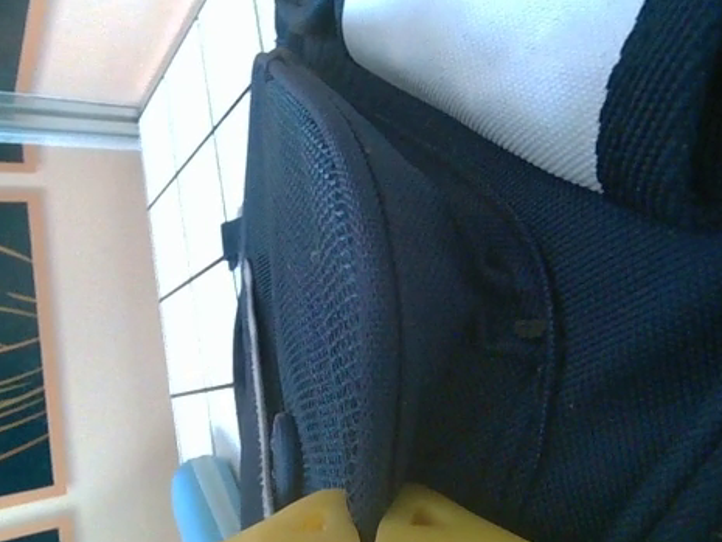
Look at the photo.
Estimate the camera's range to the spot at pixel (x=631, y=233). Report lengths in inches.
Maybe 3.5in.
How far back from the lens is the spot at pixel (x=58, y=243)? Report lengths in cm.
It's about 67.8cm away.
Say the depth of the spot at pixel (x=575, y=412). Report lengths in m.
Maybe 0.092m.
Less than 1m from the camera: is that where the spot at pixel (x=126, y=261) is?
Yes
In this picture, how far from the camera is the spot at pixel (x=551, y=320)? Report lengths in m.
I'd say 0.097m.
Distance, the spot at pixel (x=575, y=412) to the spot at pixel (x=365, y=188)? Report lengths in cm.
Looks like 4.6cm.
